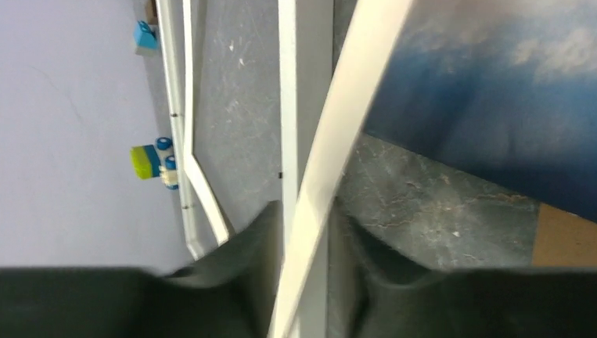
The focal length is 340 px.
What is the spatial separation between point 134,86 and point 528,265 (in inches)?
33.77

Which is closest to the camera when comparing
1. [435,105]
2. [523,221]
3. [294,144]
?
[523,221]

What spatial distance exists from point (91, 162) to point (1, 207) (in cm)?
17.6

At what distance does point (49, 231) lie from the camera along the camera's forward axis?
71.5cm

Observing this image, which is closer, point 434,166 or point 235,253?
point 235,253

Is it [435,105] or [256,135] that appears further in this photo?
[256,135]

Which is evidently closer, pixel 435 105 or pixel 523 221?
pixel 523 221

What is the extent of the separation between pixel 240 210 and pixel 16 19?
0.696 metres

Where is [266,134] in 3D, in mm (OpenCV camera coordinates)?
(-27, -29, 287)

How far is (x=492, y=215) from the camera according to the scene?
0.421ft

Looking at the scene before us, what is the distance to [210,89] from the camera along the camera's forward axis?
39.3 cm

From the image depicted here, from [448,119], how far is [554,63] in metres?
0.041

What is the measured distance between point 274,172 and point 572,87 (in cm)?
21.6

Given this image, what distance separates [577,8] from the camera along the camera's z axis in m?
0.095

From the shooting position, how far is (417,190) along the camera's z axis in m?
0.159

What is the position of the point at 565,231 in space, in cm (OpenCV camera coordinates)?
(8.8, 2.1, 10.7)

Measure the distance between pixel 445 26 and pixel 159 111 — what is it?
660 millimetres

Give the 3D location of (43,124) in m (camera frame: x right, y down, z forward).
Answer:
(-0.532, -0.094, 0.717)

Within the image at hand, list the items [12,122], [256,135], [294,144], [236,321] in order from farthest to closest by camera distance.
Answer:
[12,122] → [256,135] → [294,144] → [236,321]

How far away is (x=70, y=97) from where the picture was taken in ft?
2.431

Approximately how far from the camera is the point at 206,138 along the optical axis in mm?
440

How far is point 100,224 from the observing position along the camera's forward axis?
2.490 ft

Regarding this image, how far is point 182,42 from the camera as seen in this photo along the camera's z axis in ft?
1.418
